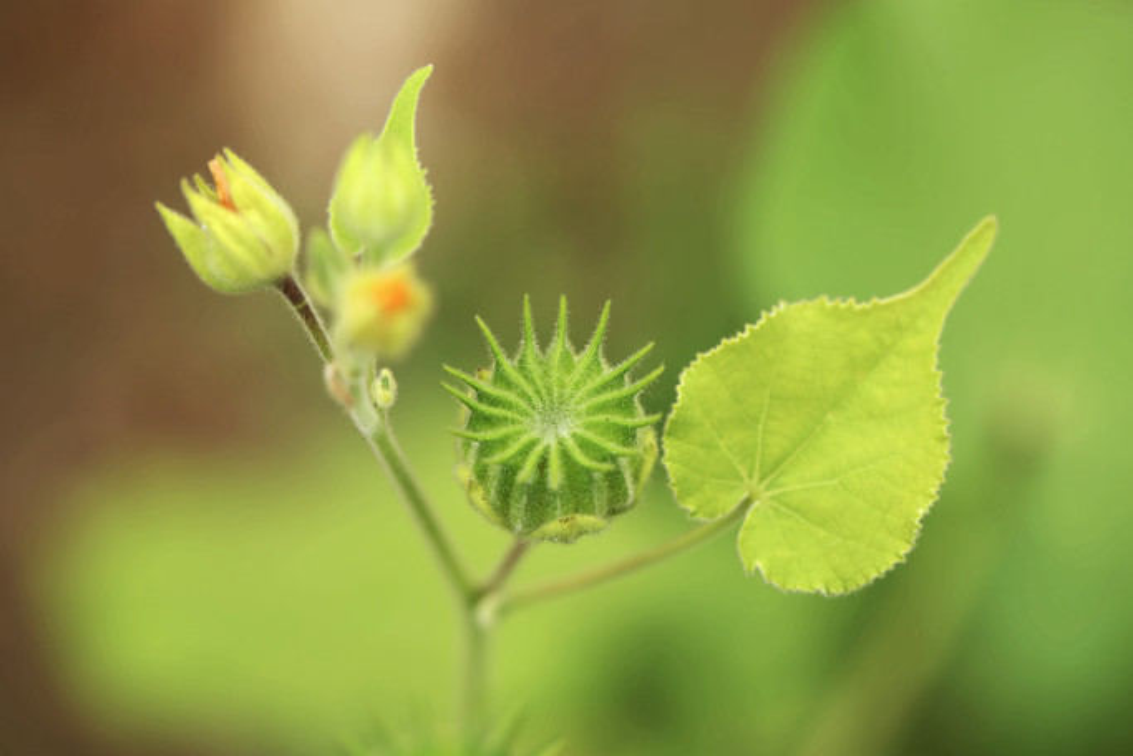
1. Which one is closer up, the spiky fruit or pixel 365,337?
pixel 365,337
2. Report the point-to-point distance between the small unopened bud at pixel 234,227 and the spiky fruit at pixel 554,435. Report lengths in cm.
3.6 centimeters
3. How far away from the viewer does the small unopened bud at pixel 234,227 sit in cm?
16.4 centimeters
